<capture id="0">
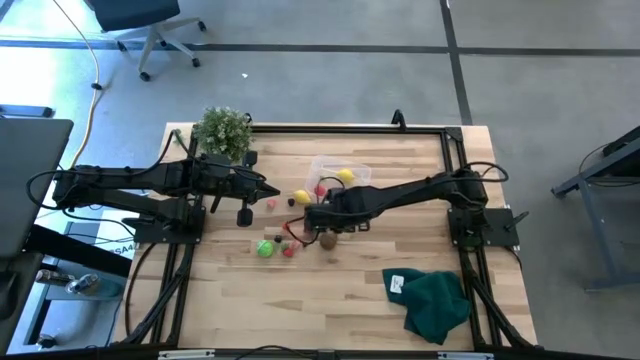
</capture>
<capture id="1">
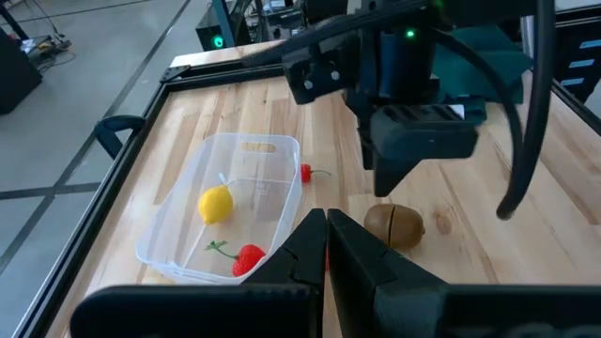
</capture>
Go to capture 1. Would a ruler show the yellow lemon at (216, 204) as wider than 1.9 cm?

yes

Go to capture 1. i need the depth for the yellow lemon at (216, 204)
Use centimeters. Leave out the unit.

41.6

